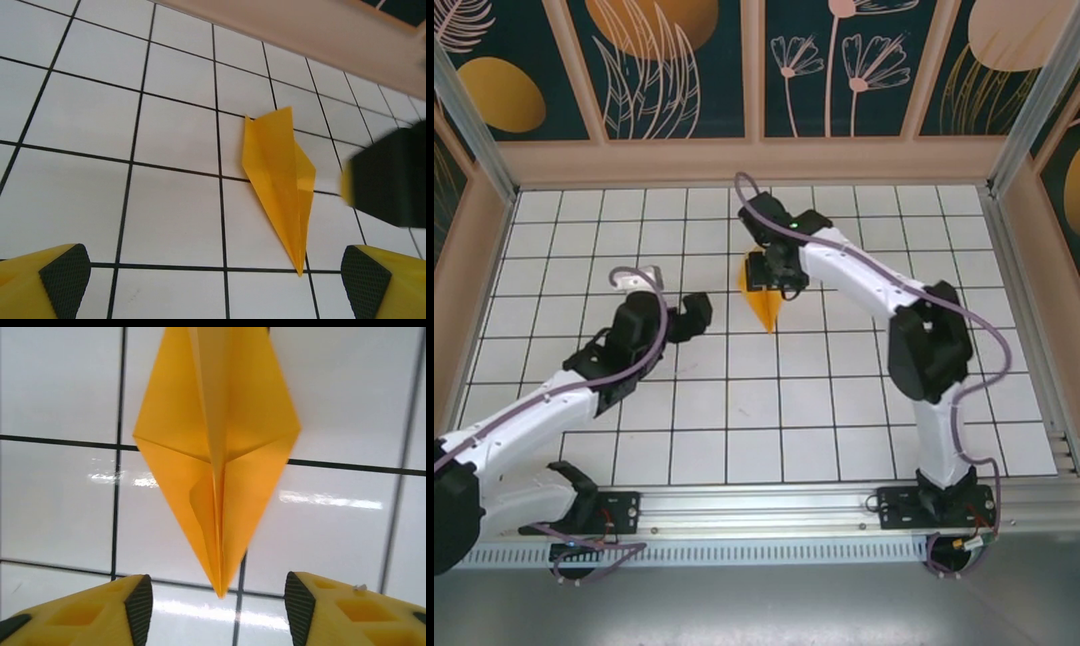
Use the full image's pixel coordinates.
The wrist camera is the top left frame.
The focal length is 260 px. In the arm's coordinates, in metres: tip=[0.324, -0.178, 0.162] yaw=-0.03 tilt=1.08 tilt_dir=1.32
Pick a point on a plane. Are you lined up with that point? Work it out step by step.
Plane: pixel (279, 173)
Spot straight below the gripper: (141, 298)
Error right in the image: about 0.139 m
Error up in the image: about 0.137 m
Image right, in the arm's axes = (cos(yaw), sin(yaw)) = (cos(-0.03), sin(-0.03)) = (1.000, -0.030)
Image up, in the arm's axes = (-sin(yaw), cos(yaw)) = (0.030, 1.000)
Move = error right * image right + error up * image up = 0.139 * (1.000, -0.030) + 0.137 * (0.030, 1.000) = (0.143, 0.133) m
Goal = tip + move = (0.324, -0.178) + (0.143, 0.133) = (0.467, -0.045) m
Length of the move = sqrt(0.143^2 + 0.133^2) = 0.195 m
Lined up (within 0.02 m)? 0.195 >= 0.02, so no
